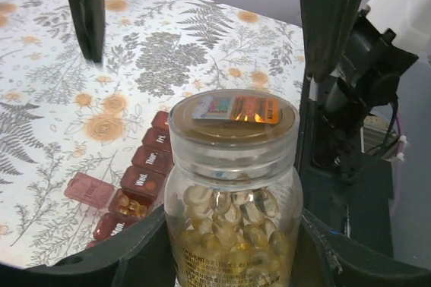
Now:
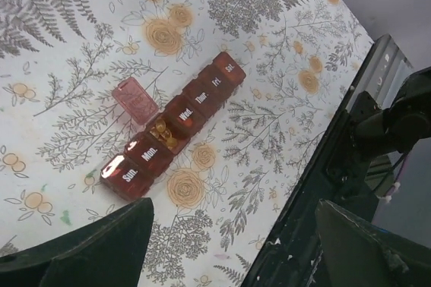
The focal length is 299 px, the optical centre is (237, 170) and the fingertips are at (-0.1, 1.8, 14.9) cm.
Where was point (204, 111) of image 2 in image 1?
[160, 169]
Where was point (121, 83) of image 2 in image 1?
[69, 183]
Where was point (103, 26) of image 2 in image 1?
[50, 146]
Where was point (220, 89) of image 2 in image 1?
[168, 144]
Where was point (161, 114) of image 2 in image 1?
[120, 190]
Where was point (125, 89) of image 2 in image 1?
[76, 185]
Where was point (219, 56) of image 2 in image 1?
[156, 117]
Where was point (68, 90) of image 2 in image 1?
[35, 210]
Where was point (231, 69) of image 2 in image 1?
[171, 121]
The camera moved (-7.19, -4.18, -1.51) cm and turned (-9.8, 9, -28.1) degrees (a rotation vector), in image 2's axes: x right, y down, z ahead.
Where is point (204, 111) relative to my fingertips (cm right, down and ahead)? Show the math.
Match in image 1: (160, 169)
Lens distortion: small
With the camera's turn undone = (160, 169) rotated by (9.8, -9, 28.1) degrees = (130, 66)
Shift in x = 130 - 204 = -74 px
Pixels from centre = 130 - 237 = -107 px
Depth = (focal length * move right - pixels from centre * move ahead) / shift = (299 * (-7.19) - (-107) * (-1.51)) / (-74) = (-2149.81 - 161.57) / (-74) = -2311.38 / (-74) = 31.2 cm
Right of the camera = (x - centre x) * depth / focal length = (204 - 237) * 31.2 / 299 = -3.4 cm
Down from the camera = (y - centre y) * depth / focal length = (111 - 170) * 31.2 / 299 = -6.2 cm
From the fingertips = (right, down, depth) - fingertips = (-3.4, -6.2, 31.2) - (-0.1, 1.8, 14.9) = (-3.3, -8.0, 16.3) cm
Between the fingers? no
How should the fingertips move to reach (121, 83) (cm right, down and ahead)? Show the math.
Match in image 1: (69, 183)
Lens distortion: small
With the camera's turn undone = (69, 183) rotated by (9.8, -9, 28.1) degrees = (25, 27)
Shift in x = 25 - 121 = -96 px
Pixels from centre = 25 - 237 = -212 px
Depth = (focal length * move right - pixels from centre * move ahead) / shift = (299 * (-7.19) - (-212) * (-1.51)) / (-96) = (-2149.81 - 320.12) / (-96) = -2469.93 / (-96) = 25.7 cm
Right of the camera = (x - centre x) * depth / focal length = (121 - 237) * 25.7 / 299 = -10.0 cm
Down from the camera = (y - centre y) * depth / focal length = (83 - 170) * 25.7 / 299 = -7.5 cm
From the fingertips = (right, down, depth) - fingertips = (-10.0, -7.5, 25.7) - (-0.1, 1.8, 14.9) = (-9.9, -9.3, 10.8) cm
Between the fingers? no
